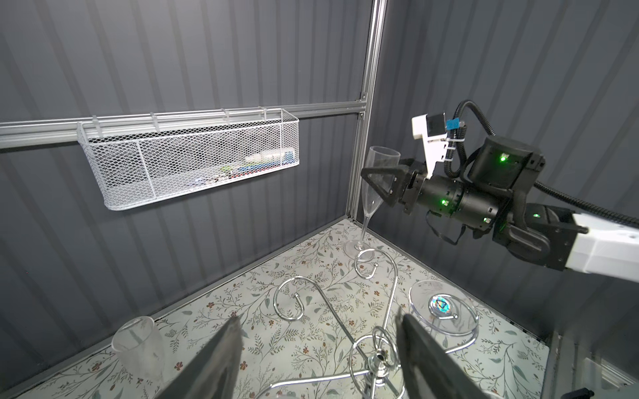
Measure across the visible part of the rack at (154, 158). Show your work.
Physical size ≈ 16.5 cm
Edge pixels: (186, 114), (191, 192)
Size in the image = √((191 − 186)² + (192 − 114)²) = 78 px
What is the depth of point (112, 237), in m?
0.488
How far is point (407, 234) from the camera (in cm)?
88.0
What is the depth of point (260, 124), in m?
0.578
